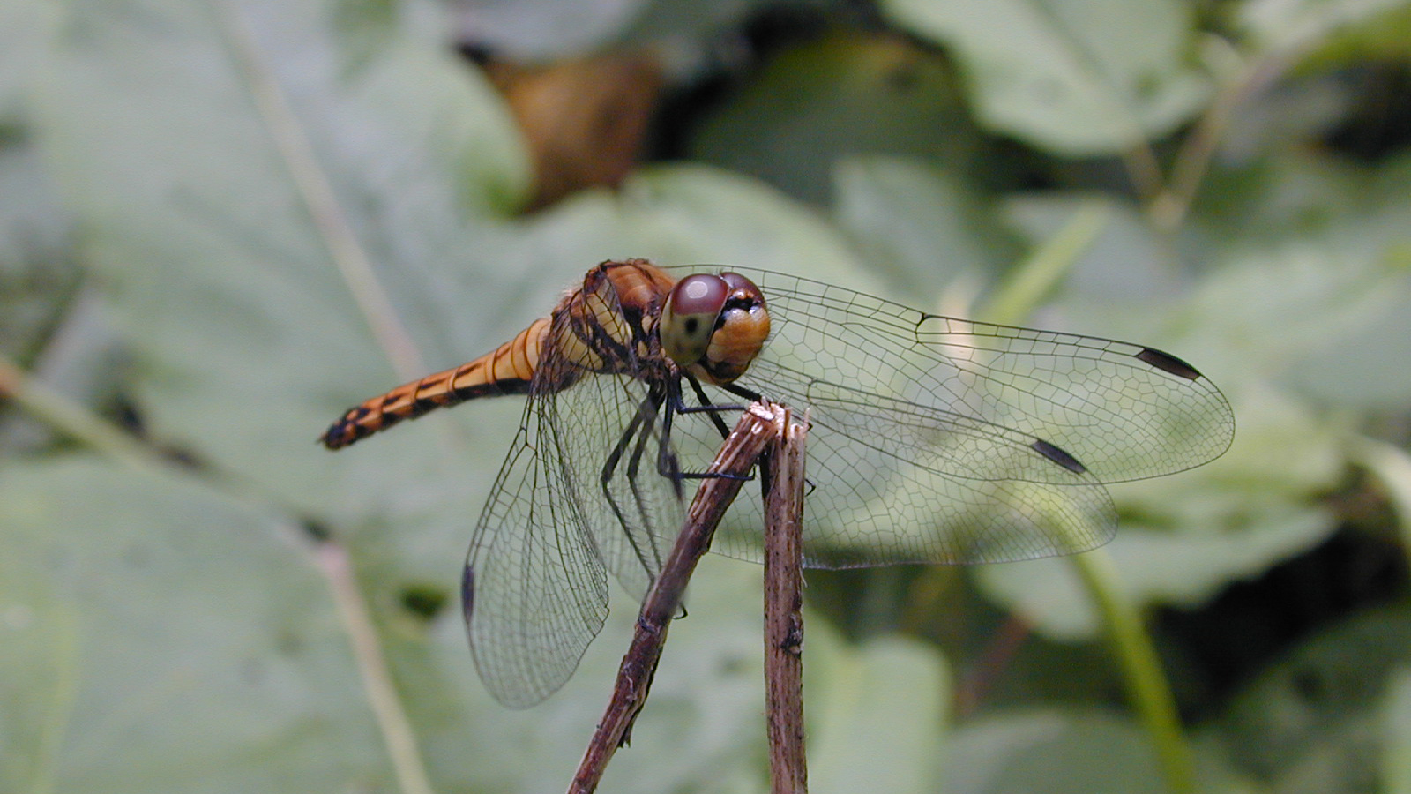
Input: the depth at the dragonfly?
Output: approximately 9.4 centimetres
